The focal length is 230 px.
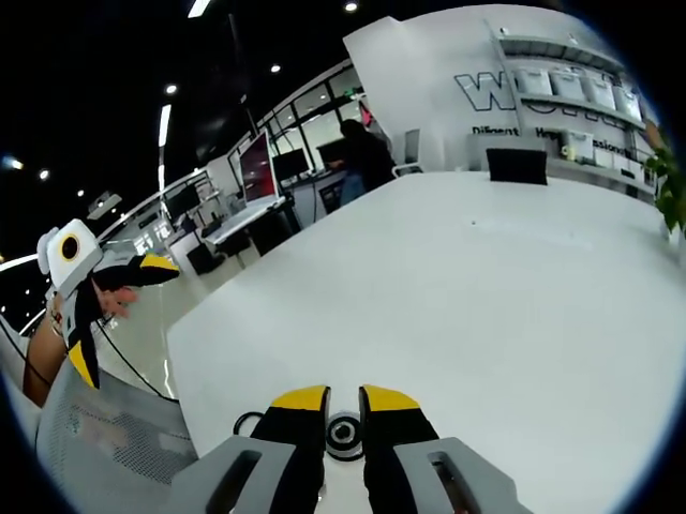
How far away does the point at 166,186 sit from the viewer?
157.15 inches

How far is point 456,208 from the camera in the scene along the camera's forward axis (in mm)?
504

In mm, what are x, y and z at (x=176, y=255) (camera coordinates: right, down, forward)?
(-2831, -299, 3029)

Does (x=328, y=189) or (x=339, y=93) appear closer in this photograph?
(x=328, y=189)

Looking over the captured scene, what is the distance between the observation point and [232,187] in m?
4.911

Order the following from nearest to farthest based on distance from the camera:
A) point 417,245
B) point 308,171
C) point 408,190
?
1. point 417,245
2. point 408,190
3. point 308,171

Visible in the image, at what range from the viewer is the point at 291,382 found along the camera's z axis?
22.6 cm

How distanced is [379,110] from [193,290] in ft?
11.049

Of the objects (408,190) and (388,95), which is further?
(388,95)

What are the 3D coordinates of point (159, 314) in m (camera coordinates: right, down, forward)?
(-2.690, 0.595, 2.426)

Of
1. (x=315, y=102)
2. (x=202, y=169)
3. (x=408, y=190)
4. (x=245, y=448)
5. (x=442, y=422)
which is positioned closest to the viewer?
(x=245, y=448)

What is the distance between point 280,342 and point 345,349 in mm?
98

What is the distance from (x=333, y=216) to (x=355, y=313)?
0.491m

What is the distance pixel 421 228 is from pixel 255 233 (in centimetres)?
252.0

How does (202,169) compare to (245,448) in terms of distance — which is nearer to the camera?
(245,448)

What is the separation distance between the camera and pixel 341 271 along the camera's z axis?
40.4 cm

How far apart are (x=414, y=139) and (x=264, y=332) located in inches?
86.97

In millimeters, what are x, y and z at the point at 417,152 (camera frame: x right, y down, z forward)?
(674, -1127, 1825)

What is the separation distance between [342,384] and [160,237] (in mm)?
5559

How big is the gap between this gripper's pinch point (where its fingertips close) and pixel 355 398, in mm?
87

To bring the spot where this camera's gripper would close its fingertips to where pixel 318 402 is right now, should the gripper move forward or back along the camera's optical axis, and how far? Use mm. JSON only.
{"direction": "back", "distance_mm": 38}

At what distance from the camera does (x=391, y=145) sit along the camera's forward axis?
2.141 m

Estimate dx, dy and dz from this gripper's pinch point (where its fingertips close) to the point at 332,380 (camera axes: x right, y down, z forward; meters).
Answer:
(-0.017, 0.050, 0.090)

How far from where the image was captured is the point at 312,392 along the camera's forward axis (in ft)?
0.313

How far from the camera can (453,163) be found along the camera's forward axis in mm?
1960

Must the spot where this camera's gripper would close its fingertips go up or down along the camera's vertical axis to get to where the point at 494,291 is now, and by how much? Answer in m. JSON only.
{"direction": "up", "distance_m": 0.038}

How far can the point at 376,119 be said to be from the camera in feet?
6.787
